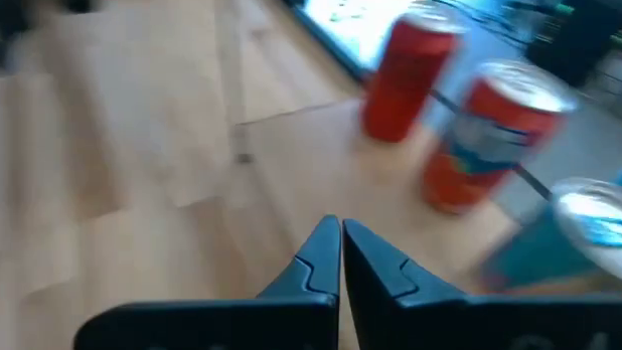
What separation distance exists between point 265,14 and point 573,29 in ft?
8.490

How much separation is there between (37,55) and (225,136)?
0.898ft

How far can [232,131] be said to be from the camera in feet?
1.257

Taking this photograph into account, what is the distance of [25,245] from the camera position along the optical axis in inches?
10.66

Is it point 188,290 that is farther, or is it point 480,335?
point 188,290

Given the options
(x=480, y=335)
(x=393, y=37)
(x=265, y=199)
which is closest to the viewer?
(x=480, y=335)

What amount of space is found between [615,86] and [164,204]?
10.544 ft

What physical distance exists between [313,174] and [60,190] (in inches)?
9.29

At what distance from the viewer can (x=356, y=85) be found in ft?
1.546

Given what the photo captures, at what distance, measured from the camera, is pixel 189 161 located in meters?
0.348

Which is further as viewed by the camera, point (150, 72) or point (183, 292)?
point (150, 72)

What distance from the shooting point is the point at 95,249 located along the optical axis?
27.6 centimetres

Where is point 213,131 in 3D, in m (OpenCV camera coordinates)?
(-0.112, -0.051, 0.379)

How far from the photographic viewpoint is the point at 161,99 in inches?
15.74

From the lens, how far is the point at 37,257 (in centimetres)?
26.6

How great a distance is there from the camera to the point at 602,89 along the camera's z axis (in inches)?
90.93

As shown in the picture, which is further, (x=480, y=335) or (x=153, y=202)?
(x=153, y=202)

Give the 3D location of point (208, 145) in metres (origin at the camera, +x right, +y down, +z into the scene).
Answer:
(-0.113, -0.033, 0.365)

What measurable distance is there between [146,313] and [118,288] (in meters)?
0.275

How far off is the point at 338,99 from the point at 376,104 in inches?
5.97

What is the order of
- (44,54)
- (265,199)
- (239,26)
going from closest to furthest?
(265,199) < (44,54) < (239,26)

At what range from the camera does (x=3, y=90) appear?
0.373 m

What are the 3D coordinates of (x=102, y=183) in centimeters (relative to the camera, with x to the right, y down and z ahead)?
(-20.1, 0.8, 31.6)
